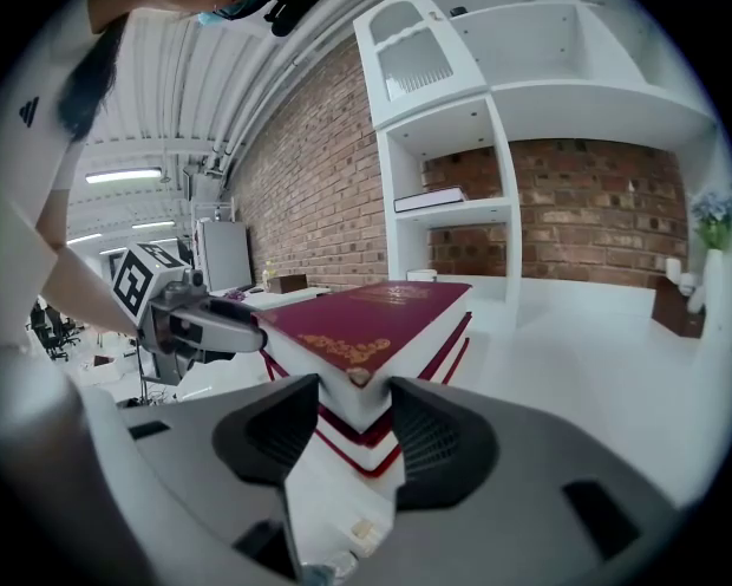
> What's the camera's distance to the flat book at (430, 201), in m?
Approx. 0.352 m
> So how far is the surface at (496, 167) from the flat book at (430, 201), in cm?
Approx. 38.9 cm
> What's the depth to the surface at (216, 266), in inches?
Approx. 61.5 in
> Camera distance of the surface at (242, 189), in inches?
Approx. 73.6 in
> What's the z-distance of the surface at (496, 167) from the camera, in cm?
Approx. 45.4 cm
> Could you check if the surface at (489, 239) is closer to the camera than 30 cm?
No
